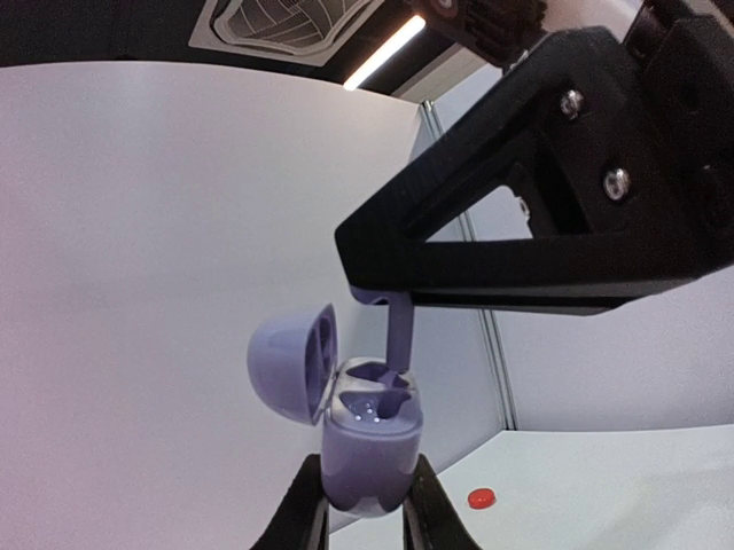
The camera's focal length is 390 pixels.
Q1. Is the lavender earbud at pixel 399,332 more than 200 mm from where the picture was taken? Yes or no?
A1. No

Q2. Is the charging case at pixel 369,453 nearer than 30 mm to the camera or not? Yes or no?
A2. No

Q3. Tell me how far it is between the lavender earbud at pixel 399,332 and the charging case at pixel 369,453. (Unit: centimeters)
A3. Approximately 3.3 cm

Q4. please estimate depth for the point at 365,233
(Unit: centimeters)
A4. Approximately 8.7 cm

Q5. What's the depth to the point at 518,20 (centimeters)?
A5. Approximately 10.5 cm

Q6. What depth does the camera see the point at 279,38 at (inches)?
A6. Approximately 80.4 in

